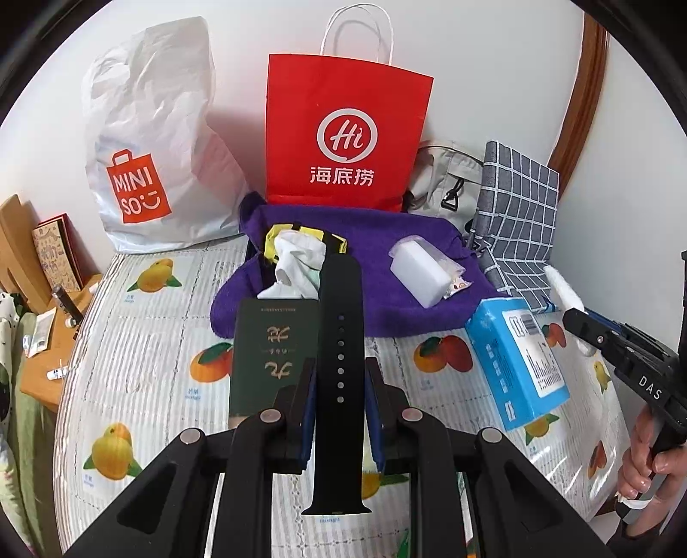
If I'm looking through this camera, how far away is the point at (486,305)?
around 282 mm
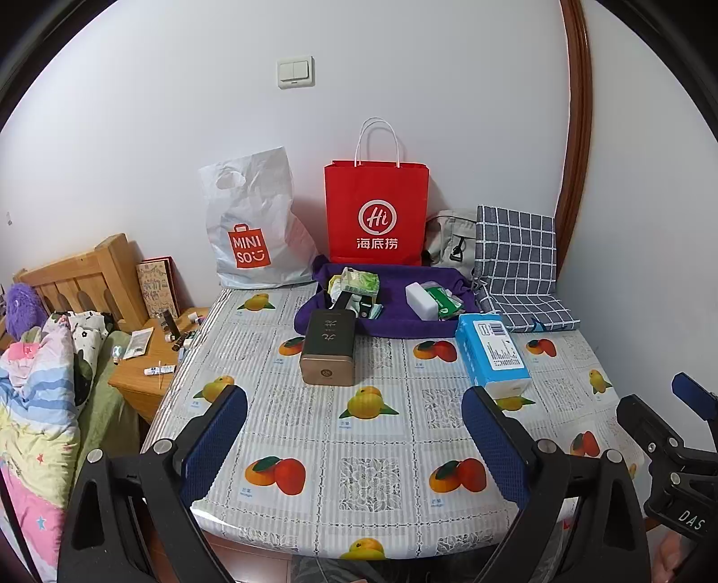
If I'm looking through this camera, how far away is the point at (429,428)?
around 368 mm
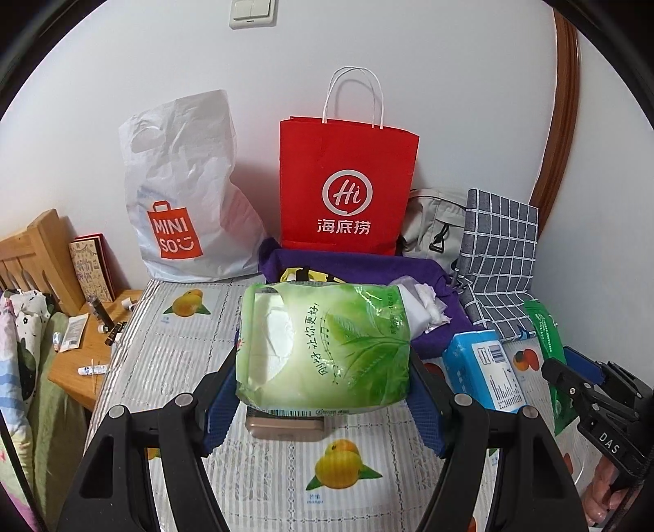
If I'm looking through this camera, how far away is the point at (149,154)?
around 243 mm
